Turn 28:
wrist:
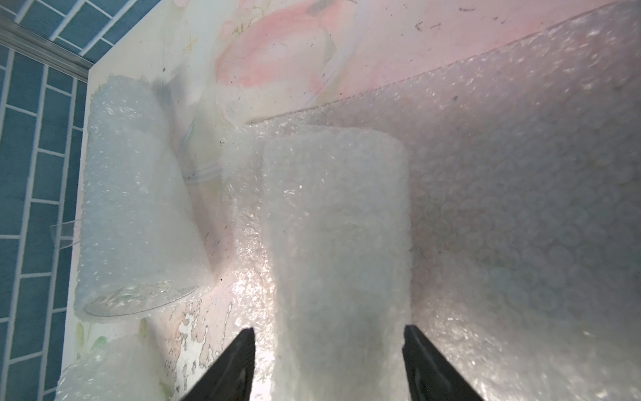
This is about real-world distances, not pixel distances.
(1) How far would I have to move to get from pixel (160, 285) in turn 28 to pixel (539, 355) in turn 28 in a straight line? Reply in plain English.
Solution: roughly 25.4 centimeters
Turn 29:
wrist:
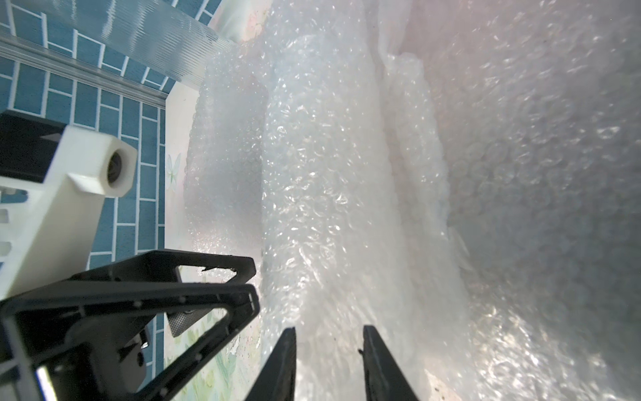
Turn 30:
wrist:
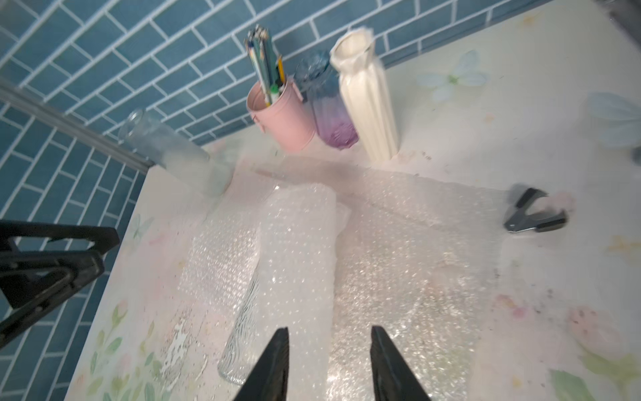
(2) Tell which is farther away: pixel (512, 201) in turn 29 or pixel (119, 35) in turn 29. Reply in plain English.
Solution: Looks like pixel (119, 35) in turn 29.
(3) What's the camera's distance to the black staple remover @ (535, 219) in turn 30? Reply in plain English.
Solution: Approximately 27.3 centimeters.
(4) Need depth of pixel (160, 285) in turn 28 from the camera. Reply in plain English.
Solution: Approximately 18.2 centimeters.
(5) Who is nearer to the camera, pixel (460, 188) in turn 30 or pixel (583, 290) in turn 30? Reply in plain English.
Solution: It looks like pixel (583, 290) in turn 30 is nearer.
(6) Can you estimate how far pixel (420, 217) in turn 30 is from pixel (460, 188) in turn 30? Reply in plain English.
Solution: approx 6.8 centimeters
